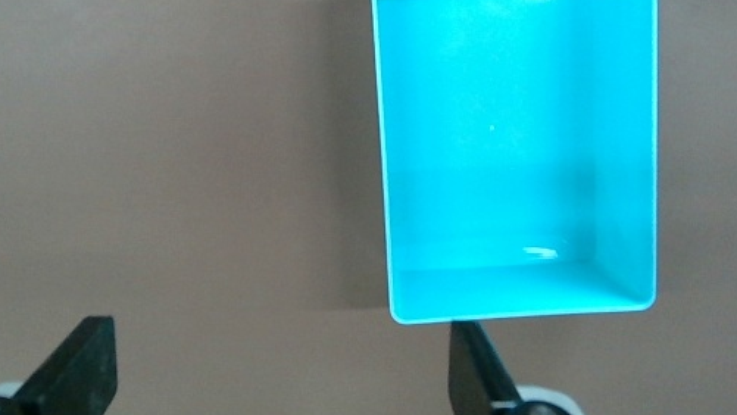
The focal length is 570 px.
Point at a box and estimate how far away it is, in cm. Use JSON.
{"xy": [517, 134], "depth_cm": 59.6}
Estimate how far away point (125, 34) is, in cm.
59.5
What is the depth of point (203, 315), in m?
0.629
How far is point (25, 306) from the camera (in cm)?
63.4
